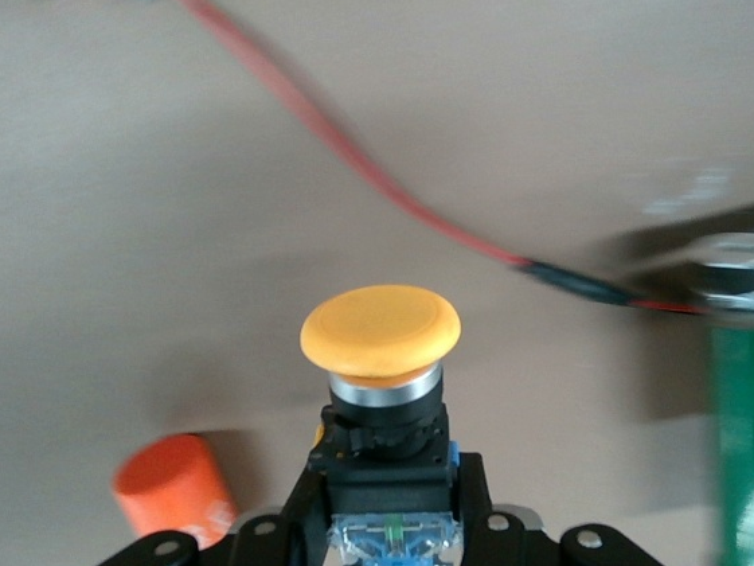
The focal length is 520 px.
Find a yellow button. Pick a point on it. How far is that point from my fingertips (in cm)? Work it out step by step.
Where the fingertips would meet: at (396, 482), depth ~ 16.4 cm
Yellow button: at (390, 330), depth ~ 13.0 cm
Ahead = object depth - fingertip depth = 13.0 - 16.4 = -3.4 cm
Right of the fingertips ~ 0.1 cm
Down from the fingertips ~ -5.1 cm
Distance = sqrt(ahead**2 + right**2 + down**2) = sqrt((-3.4)**2 + 0.1**2 + (-5.1)**2) = 6.1 cm
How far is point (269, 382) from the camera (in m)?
0.279
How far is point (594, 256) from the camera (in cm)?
24.8
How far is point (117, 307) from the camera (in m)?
0.259
